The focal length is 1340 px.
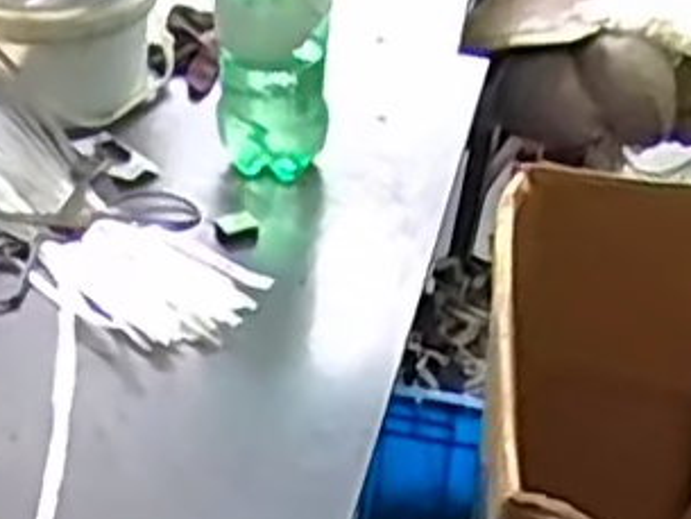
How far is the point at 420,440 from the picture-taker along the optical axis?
4.938 feet

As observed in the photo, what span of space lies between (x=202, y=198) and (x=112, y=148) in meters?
0.135

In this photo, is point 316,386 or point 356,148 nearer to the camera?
point 316,386

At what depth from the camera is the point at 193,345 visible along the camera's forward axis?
40.81 inches

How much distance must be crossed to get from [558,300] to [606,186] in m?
0.129

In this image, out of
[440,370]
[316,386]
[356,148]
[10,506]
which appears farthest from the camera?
[440,370]

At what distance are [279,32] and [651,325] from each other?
45.5cm

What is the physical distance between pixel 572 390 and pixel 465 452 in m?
0.173

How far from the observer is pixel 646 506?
1421 mm

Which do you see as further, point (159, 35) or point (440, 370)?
point (440, 370)

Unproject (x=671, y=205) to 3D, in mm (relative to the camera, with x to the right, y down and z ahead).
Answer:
(290, -49, 1219)

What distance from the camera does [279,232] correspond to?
1.192 metres

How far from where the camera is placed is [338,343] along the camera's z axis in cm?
110.4

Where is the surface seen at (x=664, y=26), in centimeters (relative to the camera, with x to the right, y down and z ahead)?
(43.7, -32.1, 186.0)

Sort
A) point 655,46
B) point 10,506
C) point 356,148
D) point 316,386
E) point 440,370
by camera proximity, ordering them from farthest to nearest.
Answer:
point 655,46 → point 440,370 → point 356,148 → point 316,386 → point 10,506

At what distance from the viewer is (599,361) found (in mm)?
1334

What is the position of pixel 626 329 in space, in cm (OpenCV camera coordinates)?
(26.8, 6.7, 130.8)

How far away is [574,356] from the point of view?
4.381 ft

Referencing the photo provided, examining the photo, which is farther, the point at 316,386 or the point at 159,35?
the point at 159,35

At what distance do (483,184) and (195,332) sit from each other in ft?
3.573

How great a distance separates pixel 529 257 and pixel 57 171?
1.474 feet

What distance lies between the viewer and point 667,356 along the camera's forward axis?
1.328 m

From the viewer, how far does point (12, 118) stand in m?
1.304
